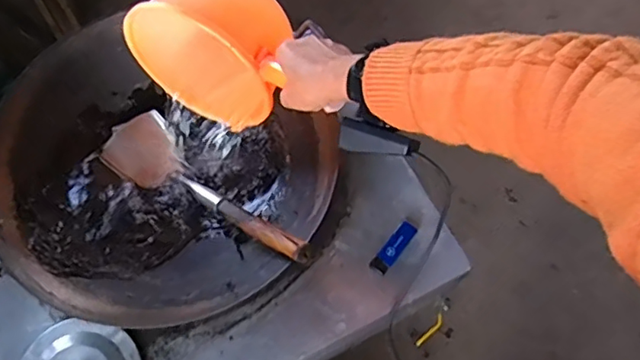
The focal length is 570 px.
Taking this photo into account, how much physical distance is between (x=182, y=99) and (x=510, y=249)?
0.91 meters

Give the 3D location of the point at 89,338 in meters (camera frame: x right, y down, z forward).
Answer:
(-0.277, 0.190, 0.685)

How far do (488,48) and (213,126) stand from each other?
470 millimetres

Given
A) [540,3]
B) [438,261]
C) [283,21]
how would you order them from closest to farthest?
[283,21], [438,261], [540,3]

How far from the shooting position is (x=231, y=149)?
30.85 inches

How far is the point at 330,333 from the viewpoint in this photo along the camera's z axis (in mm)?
687

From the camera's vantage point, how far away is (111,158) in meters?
0.80

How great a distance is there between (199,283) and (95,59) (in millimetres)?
361

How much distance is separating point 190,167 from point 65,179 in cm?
16.5

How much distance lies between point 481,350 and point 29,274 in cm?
97.8

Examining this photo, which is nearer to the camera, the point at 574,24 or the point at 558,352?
the point at 558,352

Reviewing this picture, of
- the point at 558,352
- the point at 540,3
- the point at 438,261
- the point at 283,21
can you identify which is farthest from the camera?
the point at 540,3

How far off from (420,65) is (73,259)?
49.9 cm

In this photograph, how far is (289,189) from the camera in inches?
28.99

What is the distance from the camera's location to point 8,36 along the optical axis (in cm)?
168.5

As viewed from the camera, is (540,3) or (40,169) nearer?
(40,169)

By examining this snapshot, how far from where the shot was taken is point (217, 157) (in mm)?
791

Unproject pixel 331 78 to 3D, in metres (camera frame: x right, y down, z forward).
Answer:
(0.010, -0.089, 0.500)

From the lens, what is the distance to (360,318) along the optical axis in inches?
27.17

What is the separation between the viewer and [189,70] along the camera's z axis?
0.73 meters

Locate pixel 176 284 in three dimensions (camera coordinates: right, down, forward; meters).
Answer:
(-0.174, 0.126, 0.691)

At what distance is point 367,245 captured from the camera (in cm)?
73.4

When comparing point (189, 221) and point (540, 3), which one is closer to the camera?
point (189, 221)
